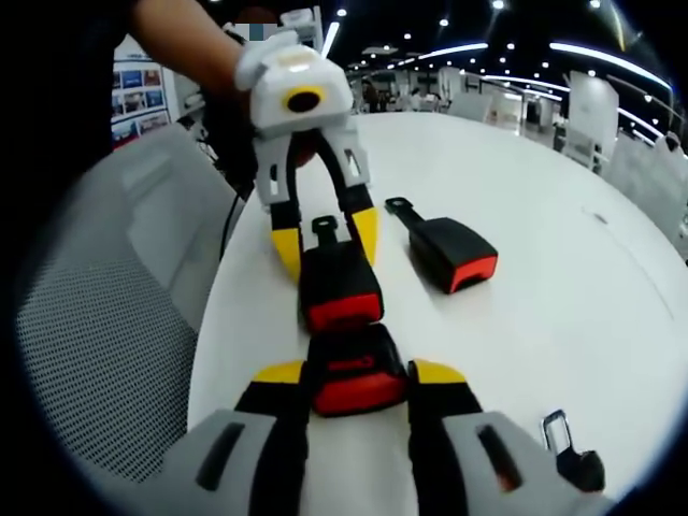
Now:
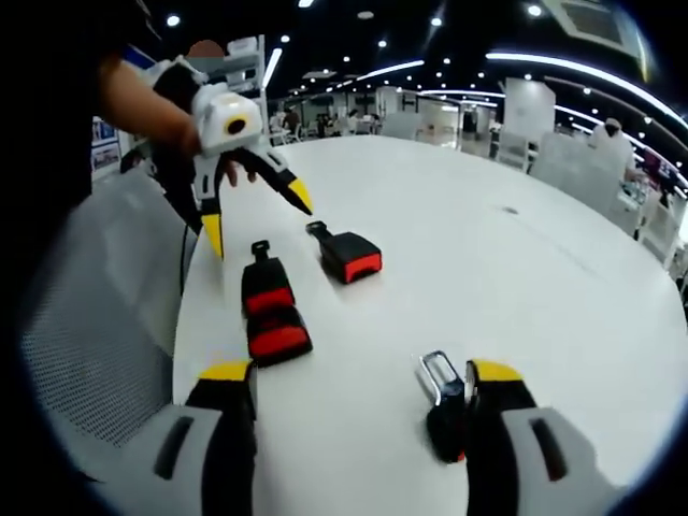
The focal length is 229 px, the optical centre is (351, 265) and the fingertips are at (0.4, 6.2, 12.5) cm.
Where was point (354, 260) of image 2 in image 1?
[465, 263]
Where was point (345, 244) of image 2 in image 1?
[448, 236]
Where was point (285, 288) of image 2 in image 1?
[369, 295]
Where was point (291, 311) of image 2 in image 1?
[379, 336]
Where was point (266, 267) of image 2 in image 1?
[334, 256]
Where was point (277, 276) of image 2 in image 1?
[355, 275]
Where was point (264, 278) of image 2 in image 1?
[335, 279]
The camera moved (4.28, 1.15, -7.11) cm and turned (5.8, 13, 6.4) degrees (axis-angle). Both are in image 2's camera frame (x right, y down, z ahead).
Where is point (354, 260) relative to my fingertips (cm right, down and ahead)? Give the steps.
Same point in image 1: (465, 263)
Lens distortion: too large to triangulate
Estimated depth ≈ 22.8 cm
Right of the camera = (x − centre x) × depth / focal length = (354 − 351) × 22.8 / 229 = 0.3 cm
Down from the camera = (y − centre y) × depth / focal length = (260 − 265) × 22.8 / 229 = -0.5 cm
From the fingertips = (right, down, depth) − fingertips = (0.3, -0.5, 22.8) − (0.4, 6.2, 12.5) = (-0.1, -6.7, 10.3) cm
Between the fingers? no
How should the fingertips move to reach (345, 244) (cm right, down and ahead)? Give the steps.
Same point in image 1: (448, 236)
Lens distortion: too large to triangulate
Estimated depth ≈ 25.4 cm
Right of the camera = (x − centre x) × depth / focal length = (345 − 351) × 25.4 / 229 = -0.7 cm
Down from the camera = (y − centre y) × depth / focal length = (244 − 265) × 25.4 / 229 = -2.3 cm
From the fingertips = (right, down, depth) − fingertips = (-0.7, -2.3, 25.4) − (0.4, 6.2, 12.5) = (-1.1, -8.5, 12.9) cm
Between the fingers? no
